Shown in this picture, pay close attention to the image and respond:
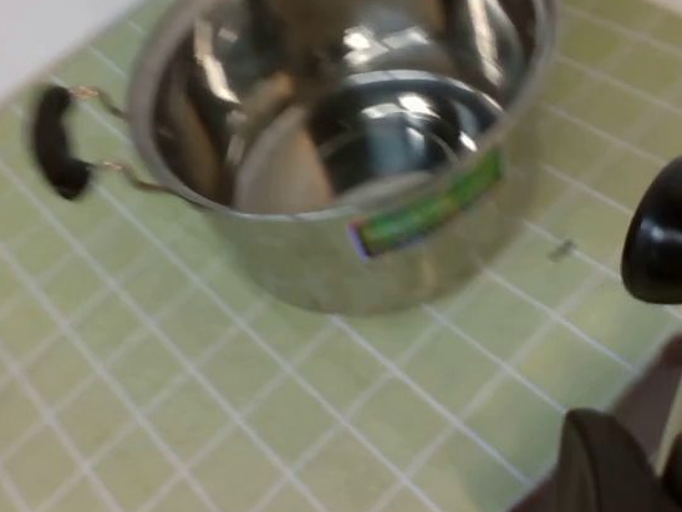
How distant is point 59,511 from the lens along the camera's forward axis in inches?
17.31

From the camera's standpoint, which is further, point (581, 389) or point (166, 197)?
point (166, 197)

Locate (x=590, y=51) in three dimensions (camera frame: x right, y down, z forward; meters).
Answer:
(0.172, -0.141, 0.526)

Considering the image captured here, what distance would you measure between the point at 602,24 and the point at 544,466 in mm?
321

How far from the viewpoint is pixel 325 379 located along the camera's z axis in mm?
438

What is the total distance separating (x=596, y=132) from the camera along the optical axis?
1.601 ft

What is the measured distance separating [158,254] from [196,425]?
134 mm

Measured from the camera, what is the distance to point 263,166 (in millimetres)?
514

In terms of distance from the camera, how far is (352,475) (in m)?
0.403

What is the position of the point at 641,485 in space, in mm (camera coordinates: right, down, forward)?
(36, 27, 91)

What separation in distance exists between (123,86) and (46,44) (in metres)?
0.098

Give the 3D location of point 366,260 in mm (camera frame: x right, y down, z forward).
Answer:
(13, 3, 389)

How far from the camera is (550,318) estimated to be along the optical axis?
1.393 feet

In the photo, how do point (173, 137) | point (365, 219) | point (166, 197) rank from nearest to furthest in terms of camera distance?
1. point (365, 219)
2. point (173, 137)
3. point (166, 197)

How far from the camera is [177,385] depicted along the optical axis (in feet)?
1.516

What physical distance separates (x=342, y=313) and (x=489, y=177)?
0.124m

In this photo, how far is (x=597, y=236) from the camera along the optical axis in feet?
1.465

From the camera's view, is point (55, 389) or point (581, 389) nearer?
point (581, 389)

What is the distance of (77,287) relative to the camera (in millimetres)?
526

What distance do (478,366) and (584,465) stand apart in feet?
1.065

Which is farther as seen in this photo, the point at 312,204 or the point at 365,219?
the point at 312,204

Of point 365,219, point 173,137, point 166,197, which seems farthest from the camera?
point 166,197

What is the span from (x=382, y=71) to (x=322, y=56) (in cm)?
4.2
